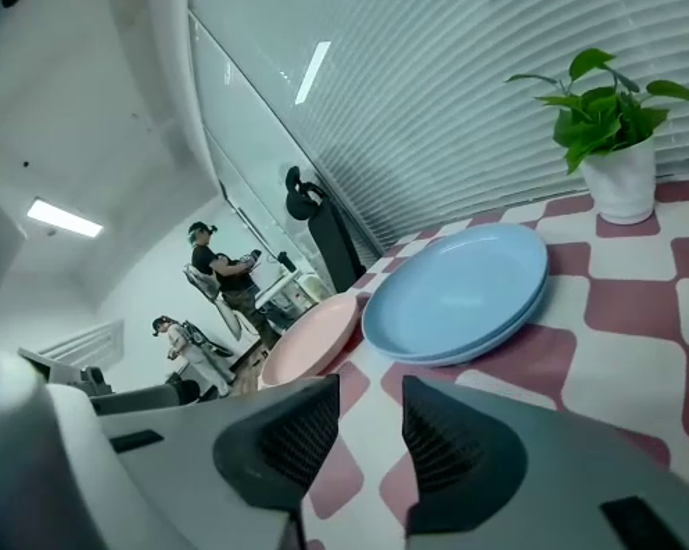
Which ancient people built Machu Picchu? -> The Inca built Machu Picchu.
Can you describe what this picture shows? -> A gripper is over a table with a checkered cloth, some dishes and a potted plant, while two people stand in the room behind.
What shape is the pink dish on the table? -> Round and shallow
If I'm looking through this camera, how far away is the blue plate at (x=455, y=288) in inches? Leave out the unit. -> 10.4
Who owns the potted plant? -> I can't tell from the photo who owns the plant.
